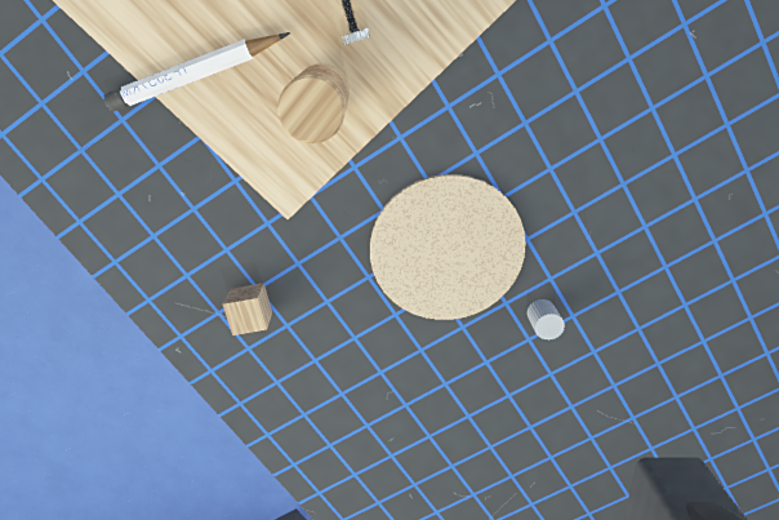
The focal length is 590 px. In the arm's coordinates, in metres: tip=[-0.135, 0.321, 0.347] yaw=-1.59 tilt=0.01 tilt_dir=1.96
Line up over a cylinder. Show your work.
Cylinder: at (314, 103)
Spot straight below the gripper: (350, 133)
Offset right in the image ≈ -0.013 m
Offset up in the image ≈ 0.026 m
Image right, in the arm's axes = (cos(yaw), sin(yaw)) = (cos(-1.59), sin(-1.59)) = (-0.019, -1.000)
Image up, in the arm's axes = (-sin(yaw), cos(yaw)) = (1.000, -0.019)
Move = offset right × image right + offset up × image up = -0.013 × (-0.019, -1.000) + 0.026 × (1.000, -0.019) = (0.026, 0.013) m
Goal = tip + move = (-0.135, 0.321) + (0.026, 0.013) = (-0.109, 0.334) m
Length of the move = √(0.026² + 0.013²) = 0.029 m
Lined up before moving (within 0.02 m)? 0.029 ≥ 0.02, so no
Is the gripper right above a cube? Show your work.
Cube: at (248, 309)
Spot straight below the gripper: (350, 133)
Offset right in the image ≈ -0.061 m
Offset up in the image ≈ -0.101 m
Image right, in the arm's axes = (cos(yaw), sin(yaw)) = (cos(-1.59), sin(-1.59)) = (-0.019, -1.000)
Image up, in the arm's axes = (-sin(yaw), cos(yaw)) = (1.000, -0.019)
Move = offset right × image right + offset up × image up = -0.061 × (-0.019, -1.000) + (-0.101) × (1.000, -0.019) = (-0.100, 0.063) m
Goal = tip + move = (-0.135, 0.321) + (-0.100, 0.063) = (-0.235, 0.384) m
Length of the move = √((-0.100)² + 0.063²) = 0.118 m
Lined up (within 0.02 m)? 0.118 ≥ 0.02, so no
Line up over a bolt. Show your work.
Bolt: at (350, 14)
Spot straight below the gripper: (350, 133)
Offset right in the image ≈ 0.001 m
Offset up in the image ≈ 0.063 m
Image right, in the arm's axes = (cos(yaw), sin(yaw)) = (cos(-1.59), sin(-1.59)) = (-0.019, -1.000)
Image up, in the arm's axes = (-sin(yaw), cos(yaw)) = (1.000, -0.019)
Move = offset right × image right + offset up × image up = 0.001 × (-0.019, -1.000) + 0.063 × (1.000, -0.019) = (0.063, -0.002) m
Goal = tip + move = (-0.135, 0.321) + (0.063, -0.002) = (-0.072, 0.319) m
Length of the move = √(0.063² + (-0.002)²) = 0.063 m
Lined up before moving (within 0.02 m)? 0.063 ≥ 0.02, so no
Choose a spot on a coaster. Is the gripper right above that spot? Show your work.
Coaster: at (446, 247)
Spot straight below the gripper: (350, 133)
Offset right in the image ≈ 0.059 m
Offset up in the image ≈ -0.067 m
Image right, in the arm's axes = (cos(yaw), sin(yaw)) = (cos(-1.59), sin(-1.59)) = (-0.019, -1.000)
Image up, in the arm's axes = (-sin(yaw), cos(yaw)) = (1.000, -0.019)
Move = offset right × image right + offset up × image up = 0.059 × (-0.019, -1.000) + (-0.067) × (1.000, -0.019) = (-0.068, -0.058) m
Goal = tip + move = (-0.135, 0.321) + (-0.068, -0.058) = (-0.203, 0.263) m
Length of the move = √((-0.068)² + (-0.058)²) = 0.089 m
Lined up (within 0.02 m)? 0.089 ≥ 0.02, so no
